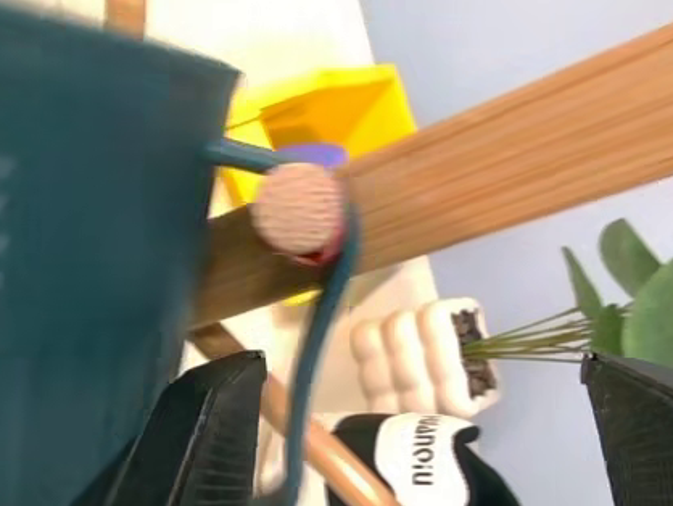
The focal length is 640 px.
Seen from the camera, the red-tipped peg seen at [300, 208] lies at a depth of 111 mm.
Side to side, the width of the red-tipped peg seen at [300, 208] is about 16 mm.
